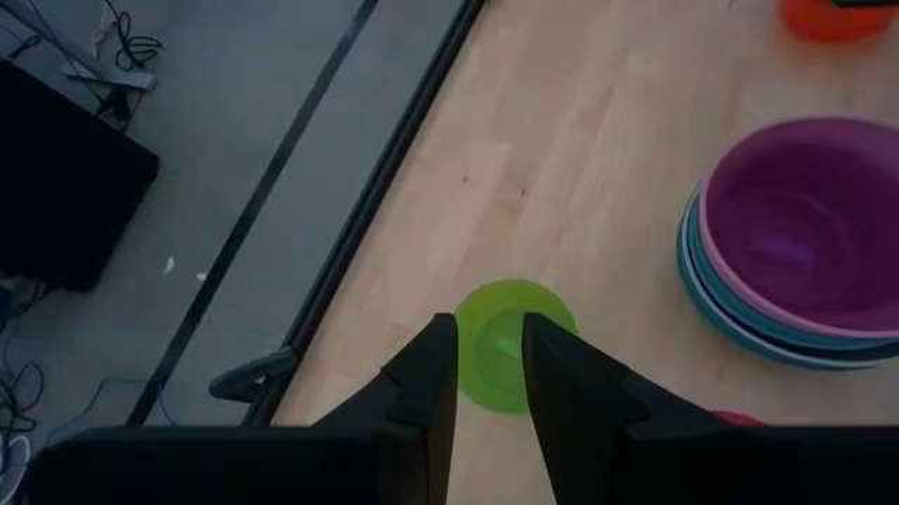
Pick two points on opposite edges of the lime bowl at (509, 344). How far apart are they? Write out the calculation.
Physical size ≈ 12.4 cm
Edges: (469, 397), (539, 285)
Size in the image = sqrt((539 - 469)^2 + (397 - 285)^2) = 132 px
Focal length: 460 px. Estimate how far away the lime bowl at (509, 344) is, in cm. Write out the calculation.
Depth = focal length * physical size / size in the image = 460 * 12.4 / 132 = 43.2 cm
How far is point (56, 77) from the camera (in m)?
2.19
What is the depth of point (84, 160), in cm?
156.9
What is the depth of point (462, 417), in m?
0.43
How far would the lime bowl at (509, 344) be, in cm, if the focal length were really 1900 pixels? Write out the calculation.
Depth = focal length * physical size / size in the image = 1900 * 12.4 / 132 = 178.5 cm
